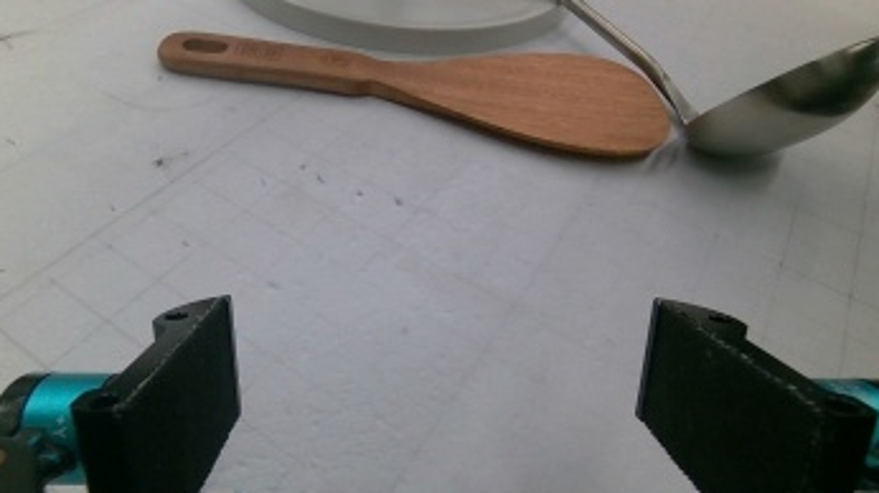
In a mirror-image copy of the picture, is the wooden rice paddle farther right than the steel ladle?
yes

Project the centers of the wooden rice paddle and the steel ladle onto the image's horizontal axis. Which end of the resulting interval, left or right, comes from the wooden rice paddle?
left

